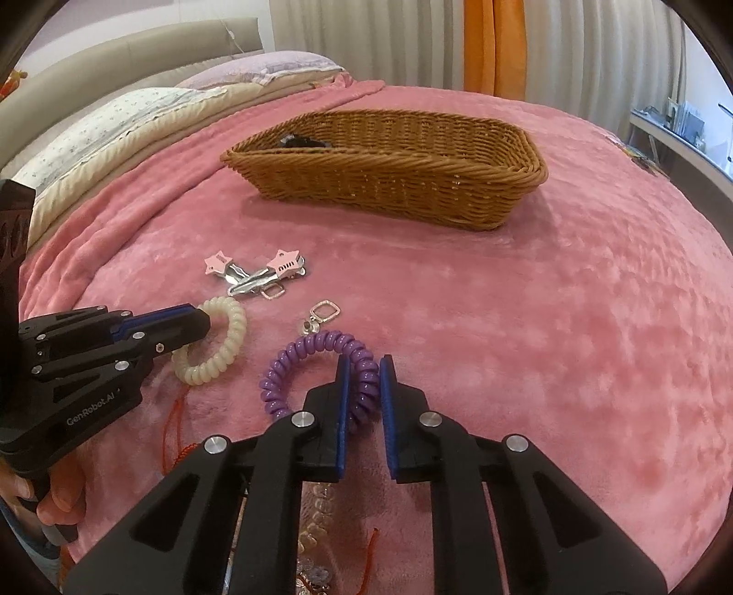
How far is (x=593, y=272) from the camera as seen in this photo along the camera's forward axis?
0.162 m

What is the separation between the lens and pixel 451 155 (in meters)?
0.291

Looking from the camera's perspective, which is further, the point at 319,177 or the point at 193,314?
the point at 319,177

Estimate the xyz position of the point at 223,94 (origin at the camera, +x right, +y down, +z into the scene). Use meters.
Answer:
(-0.371, -0.527, 0.520)

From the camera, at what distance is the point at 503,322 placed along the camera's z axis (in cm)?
14.1

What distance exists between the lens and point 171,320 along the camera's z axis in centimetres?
12.4

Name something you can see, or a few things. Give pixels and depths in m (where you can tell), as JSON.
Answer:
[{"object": "purple coil hair tie", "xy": [293, 362]}, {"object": "blanket", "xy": [573, 321], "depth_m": 0.136}]

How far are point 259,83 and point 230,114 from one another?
176 millimetres

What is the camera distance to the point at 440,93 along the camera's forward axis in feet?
2.844

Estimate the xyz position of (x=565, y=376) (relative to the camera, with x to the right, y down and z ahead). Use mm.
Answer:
(102, 41, 114)

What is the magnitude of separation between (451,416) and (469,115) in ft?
2.253

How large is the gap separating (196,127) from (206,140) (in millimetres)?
81

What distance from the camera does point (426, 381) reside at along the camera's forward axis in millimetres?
123

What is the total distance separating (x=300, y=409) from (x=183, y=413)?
6.5 centimetres

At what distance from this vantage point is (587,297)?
0.481 ft

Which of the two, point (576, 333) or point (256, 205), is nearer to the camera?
point (576, 333)

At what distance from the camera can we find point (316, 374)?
0.130 meters

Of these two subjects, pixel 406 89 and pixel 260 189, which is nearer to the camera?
pixel 260 189
